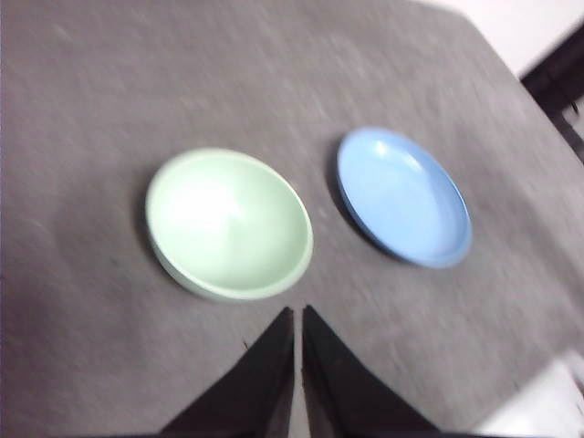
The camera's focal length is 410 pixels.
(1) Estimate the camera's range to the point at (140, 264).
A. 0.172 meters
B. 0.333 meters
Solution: B
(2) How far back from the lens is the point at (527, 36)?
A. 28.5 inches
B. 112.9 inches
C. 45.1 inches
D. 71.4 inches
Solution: C
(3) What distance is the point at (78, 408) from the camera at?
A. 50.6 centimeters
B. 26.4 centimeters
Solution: B
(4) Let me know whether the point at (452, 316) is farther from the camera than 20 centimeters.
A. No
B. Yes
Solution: B
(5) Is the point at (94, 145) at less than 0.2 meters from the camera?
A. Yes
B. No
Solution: B
